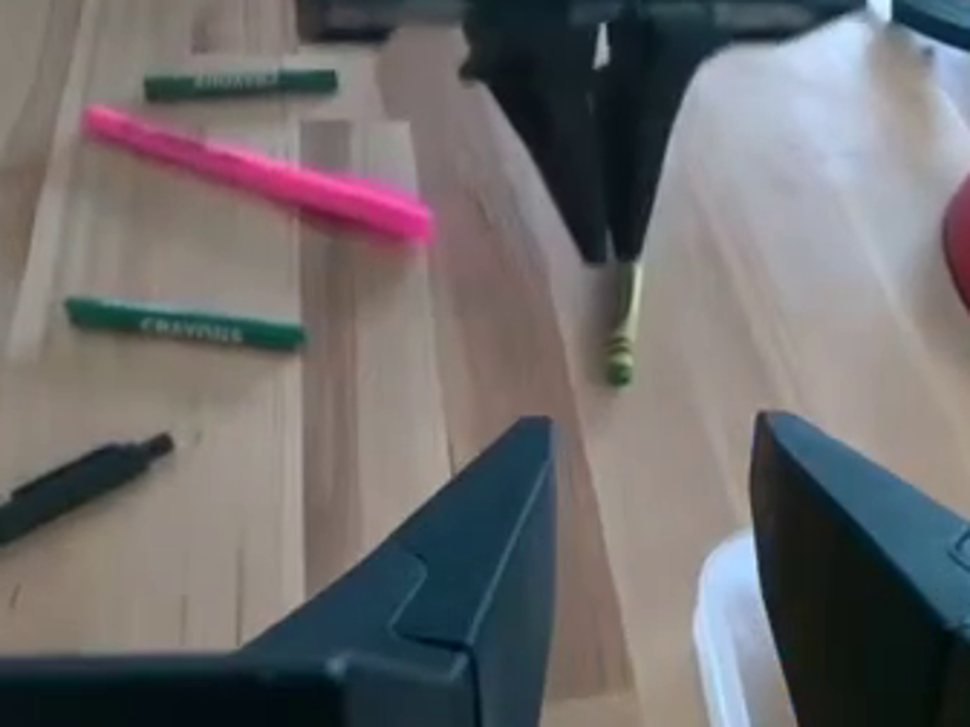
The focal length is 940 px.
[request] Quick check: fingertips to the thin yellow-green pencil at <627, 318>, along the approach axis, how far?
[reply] 21.4 cm
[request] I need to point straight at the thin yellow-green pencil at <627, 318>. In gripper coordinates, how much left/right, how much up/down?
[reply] right 1.4 cm, down 6.9 cm
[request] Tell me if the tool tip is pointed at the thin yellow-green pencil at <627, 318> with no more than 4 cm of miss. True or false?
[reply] false
